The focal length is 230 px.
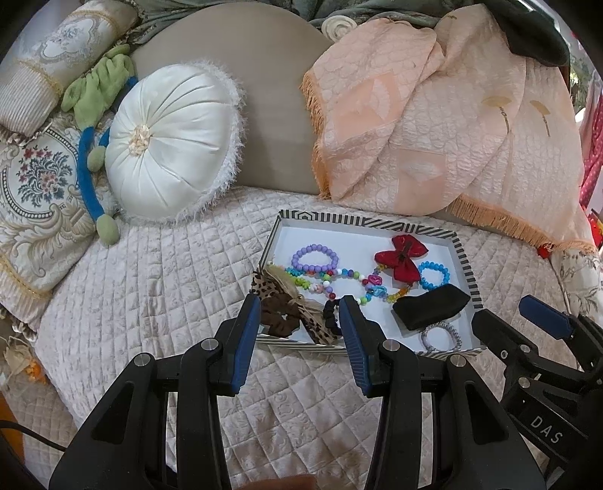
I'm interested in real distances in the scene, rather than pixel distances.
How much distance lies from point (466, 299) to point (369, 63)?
0.435m

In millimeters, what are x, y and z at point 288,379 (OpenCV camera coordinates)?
(-11, 154, 240)

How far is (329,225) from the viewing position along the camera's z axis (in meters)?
0.406

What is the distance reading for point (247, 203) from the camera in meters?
0.493

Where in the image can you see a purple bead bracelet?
(315,258)

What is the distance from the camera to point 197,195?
16.15 inches

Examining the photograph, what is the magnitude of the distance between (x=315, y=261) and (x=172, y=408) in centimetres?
29.5

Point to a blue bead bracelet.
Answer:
(433, 275)

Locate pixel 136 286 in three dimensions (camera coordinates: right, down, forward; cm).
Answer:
(-28.1, 6.7, 33.0)

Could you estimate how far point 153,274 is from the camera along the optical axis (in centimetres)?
34.8

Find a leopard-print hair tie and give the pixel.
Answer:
(264,287)

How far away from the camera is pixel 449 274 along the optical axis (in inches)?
12.94

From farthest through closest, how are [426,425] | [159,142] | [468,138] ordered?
1. [159,142]
2. [468,138]
3. [426,425]

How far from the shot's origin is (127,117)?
14.30 inches

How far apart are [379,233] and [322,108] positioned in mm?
264

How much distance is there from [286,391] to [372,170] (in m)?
0.411

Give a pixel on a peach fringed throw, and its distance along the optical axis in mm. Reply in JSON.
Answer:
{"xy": [433, 124], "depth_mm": 339}

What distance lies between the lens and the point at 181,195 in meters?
0.399

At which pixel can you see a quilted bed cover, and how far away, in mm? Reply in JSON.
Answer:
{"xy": [151, 294], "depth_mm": 319}

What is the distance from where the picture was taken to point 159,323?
0.285m

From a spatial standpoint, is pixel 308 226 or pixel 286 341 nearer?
pixel 286 341

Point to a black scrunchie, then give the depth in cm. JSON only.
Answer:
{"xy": [331, 313], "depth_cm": 26.4}

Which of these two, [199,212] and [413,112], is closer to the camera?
[413,112]
